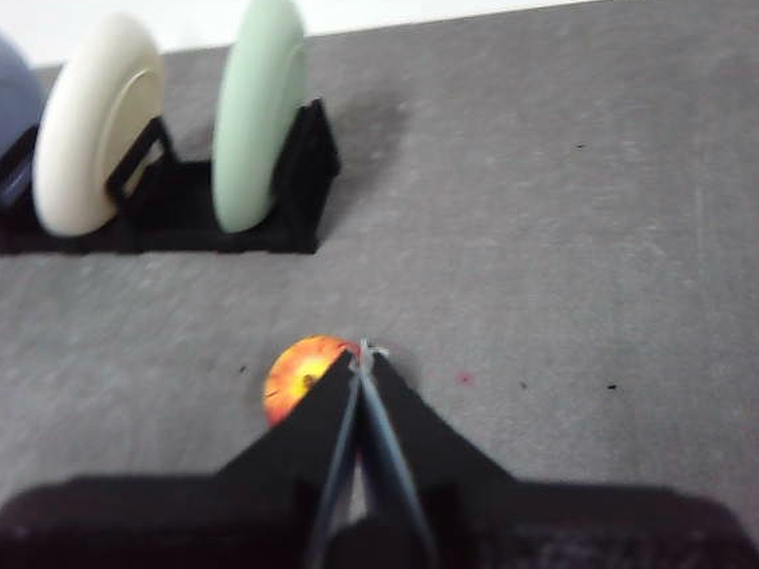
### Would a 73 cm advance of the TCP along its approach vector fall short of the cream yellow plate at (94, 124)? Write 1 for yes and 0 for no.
0

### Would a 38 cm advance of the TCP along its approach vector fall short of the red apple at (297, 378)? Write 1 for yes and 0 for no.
0

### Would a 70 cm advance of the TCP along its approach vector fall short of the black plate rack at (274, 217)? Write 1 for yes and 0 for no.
0

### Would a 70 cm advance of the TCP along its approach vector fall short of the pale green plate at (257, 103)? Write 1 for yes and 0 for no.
0

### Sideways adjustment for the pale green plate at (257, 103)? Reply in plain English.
The sideways correction needed to align the end effector with the pale green plate at (257, 103) is 72 mm to the left.

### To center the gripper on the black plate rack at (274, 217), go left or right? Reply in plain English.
To bring the tool in line with the black plate rack at (274, 217), nudge it left.

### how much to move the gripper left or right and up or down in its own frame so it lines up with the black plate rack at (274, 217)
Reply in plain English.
In gripper coordinates, pointing the fingers straight at the black plate rack at (274, 217) calls for a shift of 77 mm to the left and 86 mm down.

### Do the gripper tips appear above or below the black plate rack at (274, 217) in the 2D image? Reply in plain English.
The gripper tips appear below the black plate rack at (274, 217) in the 2D image.

